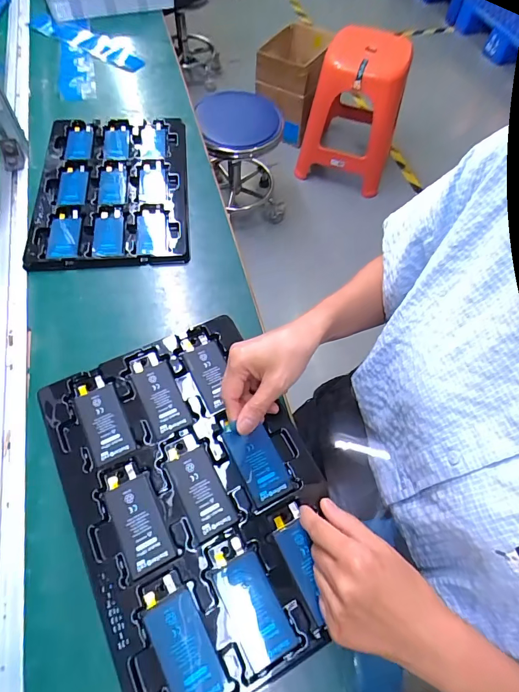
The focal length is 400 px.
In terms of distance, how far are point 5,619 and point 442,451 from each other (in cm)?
42.3

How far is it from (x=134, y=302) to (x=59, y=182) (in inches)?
10.14

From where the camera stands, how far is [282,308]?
168.7cm

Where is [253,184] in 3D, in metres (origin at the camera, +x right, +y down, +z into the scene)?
(-0.026, -0.664, 1.634)

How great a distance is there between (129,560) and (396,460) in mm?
264

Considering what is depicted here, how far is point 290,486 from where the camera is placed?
1.302 ft

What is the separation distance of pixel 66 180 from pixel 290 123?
127.3 cm

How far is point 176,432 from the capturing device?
1.376ft

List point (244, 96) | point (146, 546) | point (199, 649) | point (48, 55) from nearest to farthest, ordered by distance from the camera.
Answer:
point (199, 649)
point (146, 546)
point (48, 55)
point (244, 96)

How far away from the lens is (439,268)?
0.327m

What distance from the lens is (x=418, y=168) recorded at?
1.892 m

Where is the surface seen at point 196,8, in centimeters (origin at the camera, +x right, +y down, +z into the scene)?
(-26.8, -143.6, 169.6)

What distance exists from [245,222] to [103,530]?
133.1cm

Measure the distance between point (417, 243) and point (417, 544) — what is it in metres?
0.279

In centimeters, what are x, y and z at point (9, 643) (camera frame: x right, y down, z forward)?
(-22.9, 27.2, 36.5)

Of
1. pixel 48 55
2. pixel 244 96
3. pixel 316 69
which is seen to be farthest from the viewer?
pixel 316 69

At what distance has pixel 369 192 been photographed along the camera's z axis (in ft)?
5.459

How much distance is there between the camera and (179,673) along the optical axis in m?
0.323

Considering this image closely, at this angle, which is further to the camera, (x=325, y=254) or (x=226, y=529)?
(x=325, y=254)

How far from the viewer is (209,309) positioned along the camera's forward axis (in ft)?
1.786

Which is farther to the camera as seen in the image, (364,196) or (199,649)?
(364,196)

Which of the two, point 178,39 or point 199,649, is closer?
point 199,649

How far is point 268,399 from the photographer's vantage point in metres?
0.387
